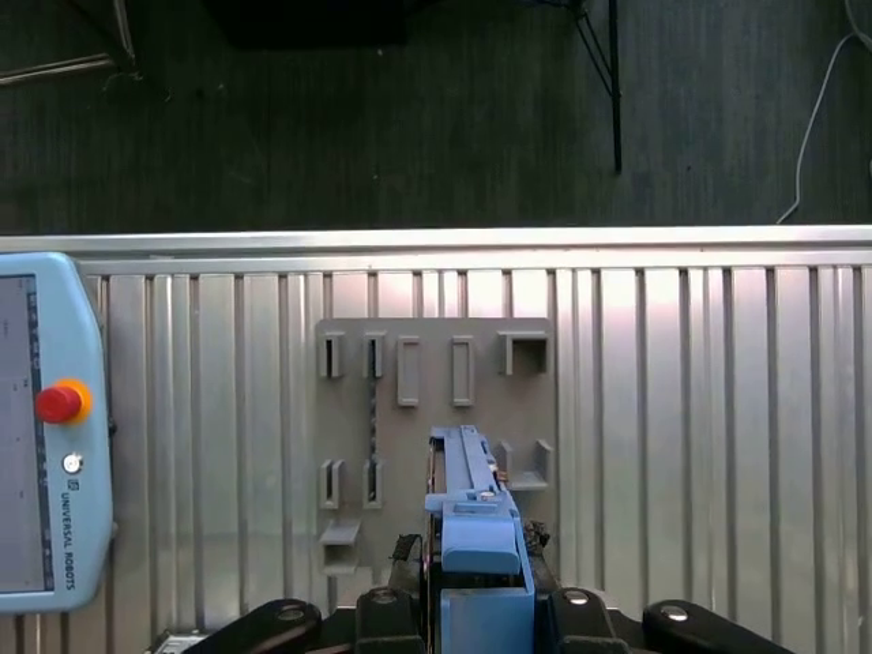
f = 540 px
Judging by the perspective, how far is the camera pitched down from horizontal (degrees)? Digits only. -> 88
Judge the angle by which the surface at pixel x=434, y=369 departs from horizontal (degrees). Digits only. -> 1
